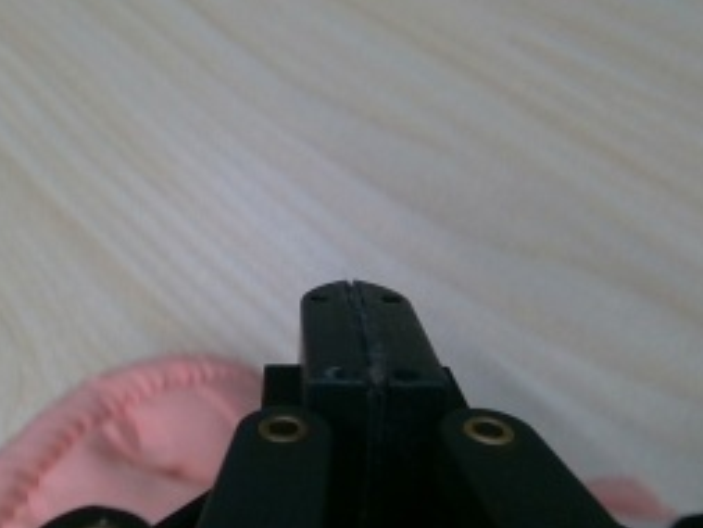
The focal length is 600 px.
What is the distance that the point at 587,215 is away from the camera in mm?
162

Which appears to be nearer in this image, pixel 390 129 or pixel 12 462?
pixel 12 462

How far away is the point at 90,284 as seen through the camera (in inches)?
5.98

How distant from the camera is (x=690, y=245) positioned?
0.158 meters

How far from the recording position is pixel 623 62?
0.607 feet

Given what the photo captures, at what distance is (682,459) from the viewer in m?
0.135

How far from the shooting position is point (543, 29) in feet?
0.626

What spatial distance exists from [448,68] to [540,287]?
0.240 ft

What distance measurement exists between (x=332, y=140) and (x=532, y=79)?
61 millimetres

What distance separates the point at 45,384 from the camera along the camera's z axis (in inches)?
5.51

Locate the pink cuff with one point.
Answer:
[118, 423]

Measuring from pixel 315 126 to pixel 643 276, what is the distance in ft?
0.308

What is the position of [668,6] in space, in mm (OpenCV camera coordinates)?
(94, -77, 194)

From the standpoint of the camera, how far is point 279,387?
0.297 ft

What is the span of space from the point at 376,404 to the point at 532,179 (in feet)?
0.349

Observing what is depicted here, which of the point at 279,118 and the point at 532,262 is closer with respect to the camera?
the point at 532,262

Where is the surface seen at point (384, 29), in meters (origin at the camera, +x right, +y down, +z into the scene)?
(0.010, -0.073, 0.191)
